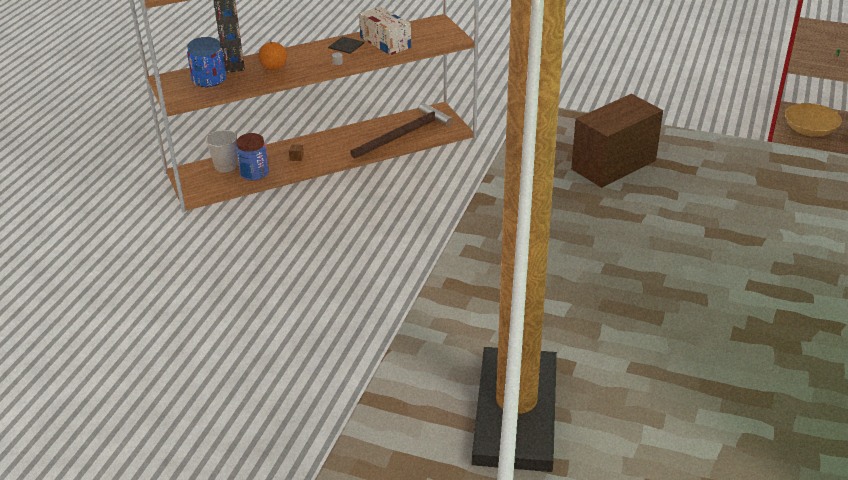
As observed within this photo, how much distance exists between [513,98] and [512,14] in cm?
4.7

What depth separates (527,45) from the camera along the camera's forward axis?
530mm

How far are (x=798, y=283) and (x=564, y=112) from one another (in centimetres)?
31.6

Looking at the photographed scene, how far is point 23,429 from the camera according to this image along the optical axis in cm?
194.8

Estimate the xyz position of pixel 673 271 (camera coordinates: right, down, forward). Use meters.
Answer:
(0.204, 0.026, 0.838)

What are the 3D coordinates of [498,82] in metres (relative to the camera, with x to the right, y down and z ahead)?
(0.217, -0.459, 2.986)

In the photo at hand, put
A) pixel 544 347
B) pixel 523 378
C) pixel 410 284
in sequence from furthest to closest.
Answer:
pixel 410 284 → pixel 544 347 → pixel 523 378

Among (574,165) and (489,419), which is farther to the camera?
(574,165)

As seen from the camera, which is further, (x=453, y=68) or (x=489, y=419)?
(x=453, y=68)

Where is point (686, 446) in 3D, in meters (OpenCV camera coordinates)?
(0.177, 0.139, 0.691)

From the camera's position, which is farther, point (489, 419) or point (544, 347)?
point (544, 347)

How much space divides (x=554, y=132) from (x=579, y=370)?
242 millimetres

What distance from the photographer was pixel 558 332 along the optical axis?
782mm

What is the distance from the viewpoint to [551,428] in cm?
68.6

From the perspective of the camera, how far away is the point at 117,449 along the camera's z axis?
1905mm

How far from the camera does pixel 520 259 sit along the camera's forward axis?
0.469 meters

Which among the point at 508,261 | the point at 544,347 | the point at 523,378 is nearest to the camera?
the point at 508,261

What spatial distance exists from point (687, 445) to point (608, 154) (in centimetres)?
31.0

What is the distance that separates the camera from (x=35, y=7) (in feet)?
11.311

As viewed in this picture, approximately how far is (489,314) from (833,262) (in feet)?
0.958

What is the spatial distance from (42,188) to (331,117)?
0.781m

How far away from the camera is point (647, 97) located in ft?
9.524

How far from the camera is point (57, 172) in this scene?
264.8 centimetres
